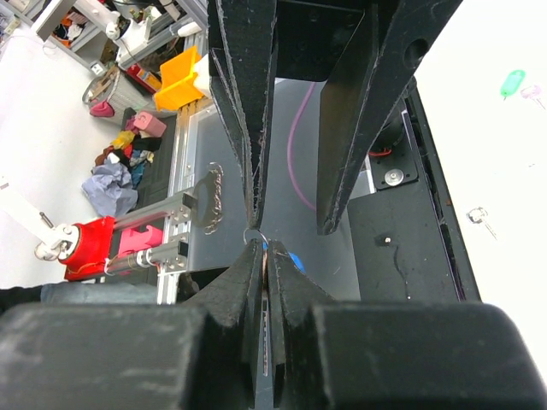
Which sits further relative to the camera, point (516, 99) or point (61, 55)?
point (61, 55)

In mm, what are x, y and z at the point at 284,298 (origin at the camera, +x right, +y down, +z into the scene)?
(3, 23, 81)

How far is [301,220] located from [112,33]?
107.6 centimetres

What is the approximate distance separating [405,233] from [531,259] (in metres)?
0.156

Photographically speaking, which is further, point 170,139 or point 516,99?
point 170,139

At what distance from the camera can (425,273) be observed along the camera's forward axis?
0.477 meters

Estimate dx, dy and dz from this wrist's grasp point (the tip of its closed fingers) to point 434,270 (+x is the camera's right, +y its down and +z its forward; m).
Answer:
(0.233, 0.075, 0.324)

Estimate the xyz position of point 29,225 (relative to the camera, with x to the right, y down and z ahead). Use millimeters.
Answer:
(-621, 57, 853)

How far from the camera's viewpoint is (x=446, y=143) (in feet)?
1.748

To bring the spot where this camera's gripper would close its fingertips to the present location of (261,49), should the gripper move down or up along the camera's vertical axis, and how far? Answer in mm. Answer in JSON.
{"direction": "up", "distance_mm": 68}

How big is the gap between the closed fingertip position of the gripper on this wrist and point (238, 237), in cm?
53.8

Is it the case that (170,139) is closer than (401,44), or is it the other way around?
(401,44)

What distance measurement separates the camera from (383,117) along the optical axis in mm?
124

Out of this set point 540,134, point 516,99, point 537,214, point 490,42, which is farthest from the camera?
point 490,42

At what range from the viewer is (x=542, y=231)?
423 millimetres

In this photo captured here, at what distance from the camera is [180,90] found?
0.917 meters

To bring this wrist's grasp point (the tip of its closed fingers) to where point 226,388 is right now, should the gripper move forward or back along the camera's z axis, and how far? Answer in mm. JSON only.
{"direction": "back", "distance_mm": 94}

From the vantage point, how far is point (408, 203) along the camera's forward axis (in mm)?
528

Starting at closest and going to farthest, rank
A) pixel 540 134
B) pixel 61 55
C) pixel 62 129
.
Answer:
pixel 540 134, pixel 62 129, pixel 61 55

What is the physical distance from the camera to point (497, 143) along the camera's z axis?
491mm

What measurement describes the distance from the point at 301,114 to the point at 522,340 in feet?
2.366

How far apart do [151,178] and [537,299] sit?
92.78 inches

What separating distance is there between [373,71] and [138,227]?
0.864 meters

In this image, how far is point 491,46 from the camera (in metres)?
0.552

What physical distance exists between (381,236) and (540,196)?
21.2 centimetres

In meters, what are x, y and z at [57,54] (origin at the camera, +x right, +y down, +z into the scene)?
(-1.580, -1.106, 2.456)

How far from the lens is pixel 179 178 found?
0.866 m
